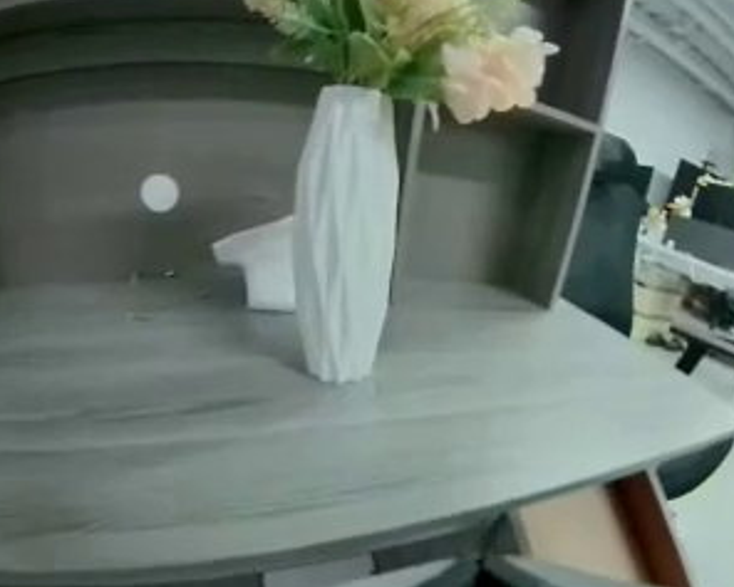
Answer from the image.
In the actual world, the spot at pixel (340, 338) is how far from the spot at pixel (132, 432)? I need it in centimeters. 15.6
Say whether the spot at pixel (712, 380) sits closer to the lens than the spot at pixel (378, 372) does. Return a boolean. false
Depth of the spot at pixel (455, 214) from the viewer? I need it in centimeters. 58.3
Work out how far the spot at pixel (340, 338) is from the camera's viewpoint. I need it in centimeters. 27.9
